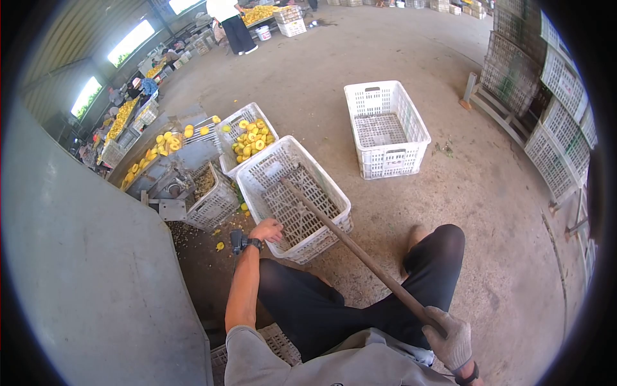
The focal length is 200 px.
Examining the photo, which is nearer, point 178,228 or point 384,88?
point 384,88

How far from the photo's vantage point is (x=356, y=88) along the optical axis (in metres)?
1.07

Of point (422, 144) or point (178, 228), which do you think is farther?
point (178, 228)

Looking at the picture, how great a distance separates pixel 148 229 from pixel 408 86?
191.9 cm

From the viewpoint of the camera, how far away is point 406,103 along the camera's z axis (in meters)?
0.92

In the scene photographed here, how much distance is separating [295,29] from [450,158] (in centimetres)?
309.0

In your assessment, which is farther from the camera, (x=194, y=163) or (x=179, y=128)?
(x=179, y=128)

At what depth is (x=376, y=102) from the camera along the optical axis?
3.748ft

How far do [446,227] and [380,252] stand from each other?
53.4cm

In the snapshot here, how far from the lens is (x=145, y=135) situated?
93.9cm

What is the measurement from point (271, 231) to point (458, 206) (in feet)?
3.19

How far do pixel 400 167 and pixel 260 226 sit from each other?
0.76 metres

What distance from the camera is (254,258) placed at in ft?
1.56

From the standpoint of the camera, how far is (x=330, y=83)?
61.06 inches

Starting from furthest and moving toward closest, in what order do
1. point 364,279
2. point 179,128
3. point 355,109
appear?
1. point 355,109
2. point 179,128
3. point 364,279

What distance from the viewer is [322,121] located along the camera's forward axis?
4.527 feet

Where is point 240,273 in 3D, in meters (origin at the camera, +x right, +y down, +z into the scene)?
(-0.144, 0.184, 0.424)

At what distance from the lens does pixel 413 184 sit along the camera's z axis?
3.145ft

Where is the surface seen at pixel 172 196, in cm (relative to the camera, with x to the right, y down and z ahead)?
(-66.2, 0.7, 85.8)

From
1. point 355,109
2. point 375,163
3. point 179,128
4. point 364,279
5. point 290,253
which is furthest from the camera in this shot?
point 355,109

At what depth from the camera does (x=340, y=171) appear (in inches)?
45.03

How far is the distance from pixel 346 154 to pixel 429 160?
0.53m

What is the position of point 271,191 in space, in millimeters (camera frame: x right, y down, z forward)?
(-181, -20, 1179)
